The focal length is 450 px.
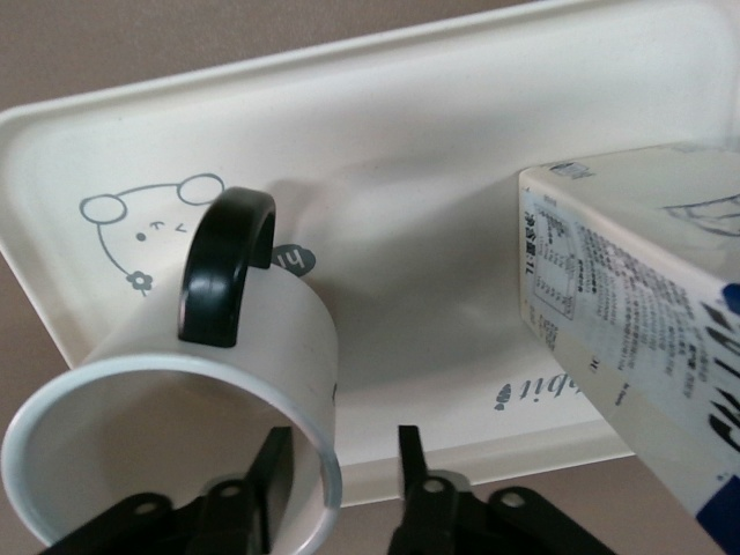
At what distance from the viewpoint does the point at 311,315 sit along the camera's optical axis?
17.2 cm

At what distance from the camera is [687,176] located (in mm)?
148

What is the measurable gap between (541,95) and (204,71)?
0.419 feet

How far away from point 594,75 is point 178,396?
0.713 ft

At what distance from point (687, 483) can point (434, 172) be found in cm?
13.2

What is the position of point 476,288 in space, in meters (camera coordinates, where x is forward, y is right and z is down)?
(0.207, 0.048, 0.003)

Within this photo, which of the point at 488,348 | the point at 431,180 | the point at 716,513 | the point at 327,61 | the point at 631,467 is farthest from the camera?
the point at 631,467

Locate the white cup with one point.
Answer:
[207, 382]

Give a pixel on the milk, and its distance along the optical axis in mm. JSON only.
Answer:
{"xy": [648, 346], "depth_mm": 130}

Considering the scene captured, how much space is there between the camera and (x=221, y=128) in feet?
0.564

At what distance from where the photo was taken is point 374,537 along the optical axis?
27.6cm

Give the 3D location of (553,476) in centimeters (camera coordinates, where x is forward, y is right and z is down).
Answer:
(26.2, 10.6, 11.5)

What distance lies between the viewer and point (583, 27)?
16.3cm

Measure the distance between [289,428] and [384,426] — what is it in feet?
0.293

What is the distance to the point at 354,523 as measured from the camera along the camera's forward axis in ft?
0.886

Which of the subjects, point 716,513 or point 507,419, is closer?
point 716,513

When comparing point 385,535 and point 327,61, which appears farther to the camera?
point 385,535

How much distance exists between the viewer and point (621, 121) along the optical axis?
178 mm

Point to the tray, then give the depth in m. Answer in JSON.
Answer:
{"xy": [405, 150], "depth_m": 0.179}

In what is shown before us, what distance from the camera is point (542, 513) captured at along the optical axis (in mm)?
103
